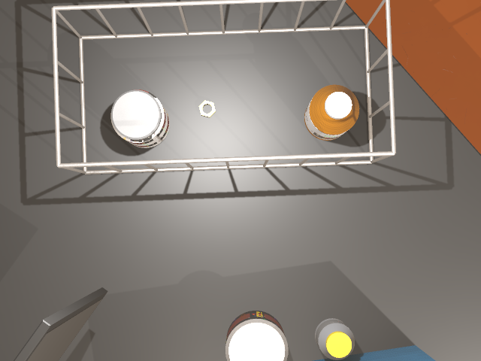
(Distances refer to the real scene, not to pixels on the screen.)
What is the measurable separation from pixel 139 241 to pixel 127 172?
8.9cm

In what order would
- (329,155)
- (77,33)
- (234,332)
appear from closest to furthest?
(329,155) < (234,332) < (77,33)

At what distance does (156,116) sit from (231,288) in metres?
0.258

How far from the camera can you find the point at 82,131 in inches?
51.89

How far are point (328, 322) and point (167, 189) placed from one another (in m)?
0.265

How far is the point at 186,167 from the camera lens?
1317 millimetres

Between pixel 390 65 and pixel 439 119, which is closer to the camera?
pixel 390 65

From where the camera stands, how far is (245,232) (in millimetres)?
1319

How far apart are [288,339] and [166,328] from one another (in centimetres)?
15.6

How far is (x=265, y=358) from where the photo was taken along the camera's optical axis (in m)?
1.205

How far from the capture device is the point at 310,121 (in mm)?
1238

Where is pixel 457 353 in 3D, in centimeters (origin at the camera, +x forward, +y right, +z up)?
(131.4, 27.7, -22.1)

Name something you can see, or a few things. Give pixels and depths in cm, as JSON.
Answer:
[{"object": "bottle", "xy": [334, 339], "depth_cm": 122.0}, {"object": "jar", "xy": [140, 118], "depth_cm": 119.7}]

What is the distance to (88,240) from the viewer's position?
131.9cm

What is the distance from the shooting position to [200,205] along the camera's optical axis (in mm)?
1320

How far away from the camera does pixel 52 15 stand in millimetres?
1129

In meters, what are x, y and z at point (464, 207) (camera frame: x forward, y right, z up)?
(1.320, 0.287, -0.035)

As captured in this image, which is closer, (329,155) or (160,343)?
(329,155)
